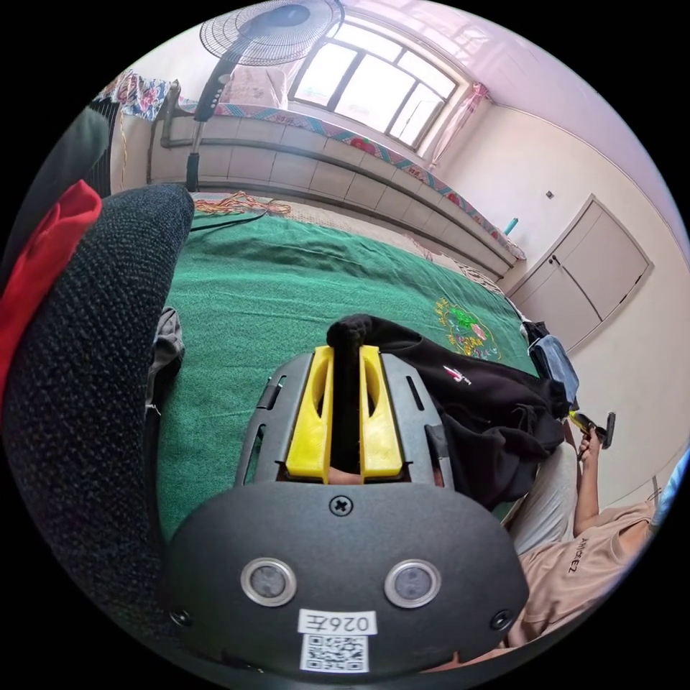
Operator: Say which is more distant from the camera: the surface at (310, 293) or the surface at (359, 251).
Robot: the surface at (359, 251)
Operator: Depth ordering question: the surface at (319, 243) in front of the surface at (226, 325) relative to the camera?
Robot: no
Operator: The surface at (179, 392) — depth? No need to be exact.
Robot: roughly 21 cm
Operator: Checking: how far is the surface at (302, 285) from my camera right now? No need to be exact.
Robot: roughly 41 cm
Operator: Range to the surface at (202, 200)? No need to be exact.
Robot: roughly 46 cm
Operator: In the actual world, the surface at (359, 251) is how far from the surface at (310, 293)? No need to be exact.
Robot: roughly 27 cm
